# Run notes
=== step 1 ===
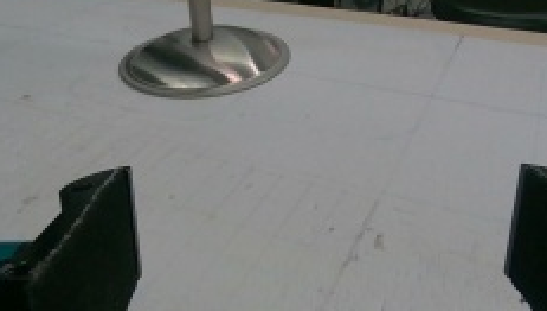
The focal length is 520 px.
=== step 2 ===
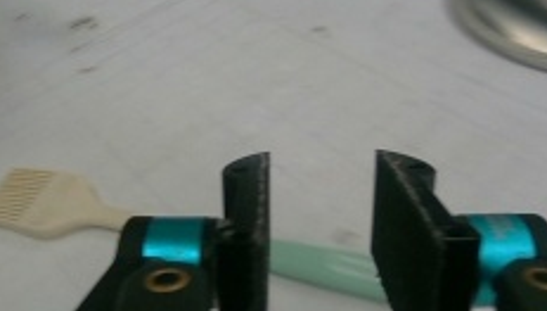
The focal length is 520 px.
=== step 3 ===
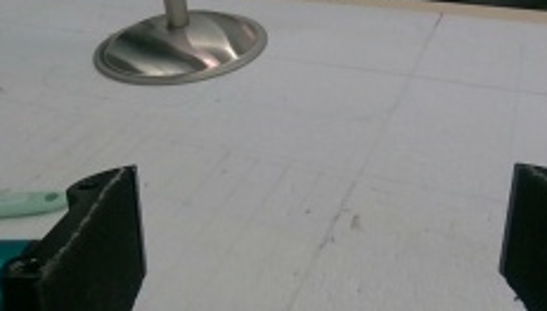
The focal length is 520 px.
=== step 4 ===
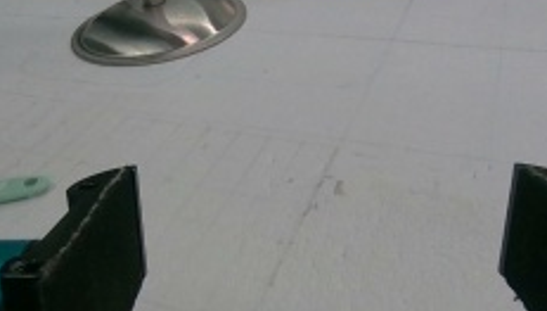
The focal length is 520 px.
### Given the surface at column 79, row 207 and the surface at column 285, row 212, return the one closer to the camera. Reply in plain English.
In the comparison between the surface at column 79, row 207 and the surface at column 285, row 212, the closer to the camera is the surface at column 79, row 207.

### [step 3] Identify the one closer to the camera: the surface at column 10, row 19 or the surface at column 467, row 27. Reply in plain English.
Of the surface at column 10, row 19 and the surface at column 467, row 27, the one in front from the camera's view is the surface at column 467, row 27.

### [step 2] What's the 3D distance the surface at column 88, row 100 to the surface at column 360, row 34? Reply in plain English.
Measured in 3D, the distance from the surface at column 88, row 100 to the surface at column 360, row 34 is 6 inches.

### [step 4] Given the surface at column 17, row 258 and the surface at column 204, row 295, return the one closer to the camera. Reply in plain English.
Between the surface at column 17, row 258 and the surface at column 204, row 295, the one more in the foreground is the surface at column 17, row 258.

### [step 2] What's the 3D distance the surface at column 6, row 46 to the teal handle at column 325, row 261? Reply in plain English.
A string stretched from the surface at column 6, row 46 to the teal handle at column 325, row 261 would measure 10 inches.

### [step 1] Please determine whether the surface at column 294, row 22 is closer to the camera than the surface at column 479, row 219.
No

